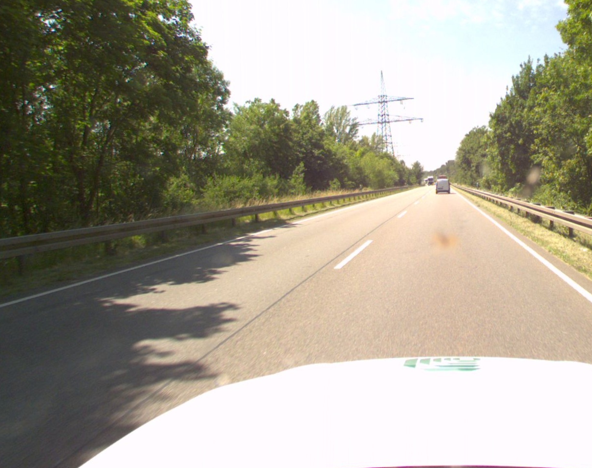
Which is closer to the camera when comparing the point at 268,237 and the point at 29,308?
the point at 29,308

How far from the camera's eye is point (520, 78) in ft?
118

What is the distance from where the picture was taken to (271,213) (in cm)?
2081

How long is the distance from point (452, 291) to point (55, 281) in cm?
639

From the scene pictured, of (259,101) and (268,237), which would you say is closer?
(268,237)

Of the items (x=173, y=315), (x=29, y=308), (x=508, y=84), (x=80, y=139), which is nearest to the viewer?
(x=173, y=315)

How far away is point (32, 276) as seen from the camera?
946cm

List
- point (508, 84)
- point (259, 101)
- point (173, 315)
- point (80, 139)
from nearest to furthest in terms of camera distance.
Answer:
1. point (173, 315)
2. point (80, 139)
3. point (508, 84)
4. point (259, 101)

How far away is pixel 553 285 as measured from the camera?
20.0 feet

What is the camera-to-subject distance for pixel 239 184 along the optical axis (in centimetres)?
2650

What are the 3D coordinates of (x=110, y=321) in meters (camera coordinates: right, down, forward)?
(-1.91, 0.92, 6.23)

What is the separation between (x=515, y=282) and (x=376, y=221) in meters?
11.9

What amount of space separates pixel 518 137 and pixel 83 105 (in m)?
31.6

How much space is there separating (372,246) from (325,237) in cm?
257

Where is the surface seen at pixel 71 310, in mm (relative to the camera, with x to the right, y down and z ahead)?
(-2577, 874, 7002)

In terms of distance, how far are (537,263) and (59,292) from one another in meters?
7.44

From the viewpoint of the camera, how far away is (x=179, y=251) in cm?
1210

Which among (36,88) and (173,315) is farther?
(36,88)

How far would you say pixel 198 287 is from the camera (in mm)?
7898

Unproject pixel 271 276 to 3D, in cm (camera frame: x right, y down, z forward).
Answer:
(-32, 67, 838)

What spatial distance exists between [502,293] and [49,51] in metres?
9.15

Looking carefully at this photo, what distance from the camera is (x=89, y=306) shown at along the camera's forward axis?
712cm

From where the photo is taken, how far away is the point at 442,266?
8082mm
